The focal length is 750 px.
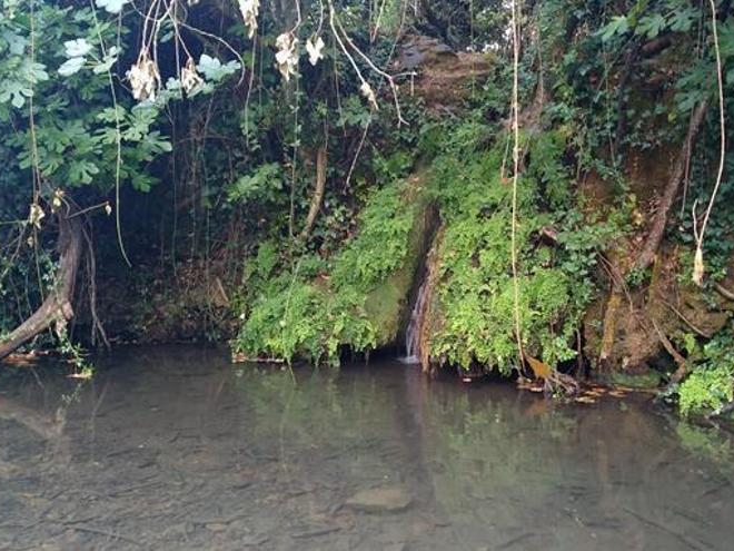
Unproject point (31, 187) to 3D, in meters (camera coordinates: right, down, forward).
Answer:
(-3.54, -0.93, 8.18)

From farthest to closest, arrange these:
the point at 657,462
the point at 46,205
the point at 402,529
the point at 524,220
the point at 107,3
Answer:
the point at 46,205 → the point at 524,220 → the point at 107,3 → the point at 657,462 → the point at 402,529

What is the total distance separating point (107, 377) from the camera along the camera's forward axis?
737 cm

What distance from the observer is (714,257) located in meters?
6.08

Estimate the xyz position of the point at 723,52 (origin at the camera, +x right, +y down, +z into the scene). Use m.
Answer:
(2.32, -1.45, 4.78)

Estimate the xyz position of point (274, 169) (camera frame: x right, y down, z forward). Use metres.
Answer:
(-1.03, -1.18, 8.50)

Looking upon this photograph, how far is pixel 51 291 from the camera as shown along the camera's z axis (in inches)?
304

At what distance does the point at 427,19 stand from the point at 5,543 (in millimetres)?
9125

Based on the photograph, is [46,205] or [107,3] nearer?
[107,3]

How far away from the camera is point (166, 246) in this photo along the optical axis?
9387 millimetres

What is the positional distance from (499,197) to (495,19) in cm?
444

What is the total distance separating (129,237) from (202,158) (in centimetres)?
145

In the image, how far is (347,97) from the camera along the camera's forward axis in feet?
28.9

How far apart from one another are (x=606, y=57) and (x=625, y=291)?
2239mm

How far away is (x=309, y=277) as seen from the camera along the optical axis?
8212 millimetres

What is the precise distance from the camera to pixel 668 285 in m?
6.30

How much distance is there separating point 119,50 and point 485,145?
144 inches

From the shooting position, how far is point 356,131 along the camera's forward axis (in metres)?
8.93

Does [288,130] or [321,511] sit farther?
[288,130]

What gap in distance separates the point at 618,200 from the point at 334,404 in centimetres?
314

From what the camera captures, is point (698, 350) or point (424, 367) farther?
point (424, 367)

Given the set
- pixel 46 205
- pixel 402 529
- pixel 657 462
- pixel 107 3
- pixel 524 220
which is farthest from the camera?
pixel 46 205

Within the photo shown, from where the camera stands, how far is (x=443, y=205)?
7.64 m
